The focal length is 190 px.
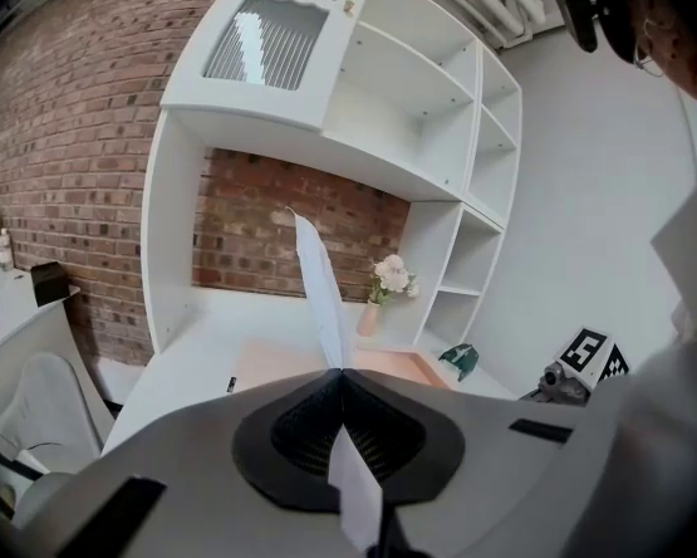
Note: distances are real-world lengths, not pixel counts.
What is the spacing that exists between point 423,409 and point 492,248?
2.471ft

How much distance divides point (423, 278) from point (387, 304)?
0.662 ft

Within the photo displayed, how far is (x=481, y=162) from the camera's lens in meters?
0.626

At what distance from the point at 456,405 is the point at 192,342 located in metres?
0.559

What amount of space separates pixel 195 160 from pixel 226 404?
21.85 inches

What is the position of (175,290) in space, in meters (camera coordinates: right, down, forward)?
(-0.443, 0.032, 0.382)

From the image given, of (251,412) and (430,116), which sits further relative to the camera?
(430,116)

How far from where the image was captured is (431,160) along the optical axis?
54.1cm

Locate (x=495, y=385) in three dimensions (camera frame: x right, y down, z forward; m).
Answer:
(0.508, 0.367, 0.513)

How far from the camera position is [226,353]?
1.316 feet

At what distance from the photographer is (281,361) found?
416 mm

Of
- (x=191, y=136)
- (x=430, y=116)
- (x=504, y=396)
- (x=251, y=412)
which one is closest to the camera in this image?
(x=251, y=412)

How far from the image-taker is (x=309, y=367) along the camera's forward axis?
43.3 centimetres

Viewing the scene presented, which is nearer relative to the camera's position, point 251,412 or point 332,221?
point 251,412

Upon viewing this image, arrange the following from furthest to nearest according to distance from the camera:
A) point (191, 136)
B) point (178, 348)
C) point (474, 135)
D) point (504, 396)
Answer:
point (504, 396)
point (474, 135)
point (178, 348)
point (191, 136)

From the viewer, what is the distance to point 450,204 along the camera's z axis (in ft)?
1.625

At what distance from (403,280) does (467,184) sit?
1.080 ft

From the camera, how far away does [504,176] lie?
0.546 metres

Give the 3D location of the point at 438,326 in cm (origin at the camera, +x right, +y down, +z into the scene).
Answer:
(39.9, 20.9, 78.3)

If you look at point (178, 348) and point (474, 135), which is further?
point (474, 135)

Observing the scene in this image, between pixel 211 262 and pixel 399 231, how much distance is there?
2.391ft

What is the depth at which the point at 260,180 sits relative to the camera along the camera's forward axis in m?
0.532

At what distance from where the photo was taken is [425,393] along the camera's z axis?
2.94 inches
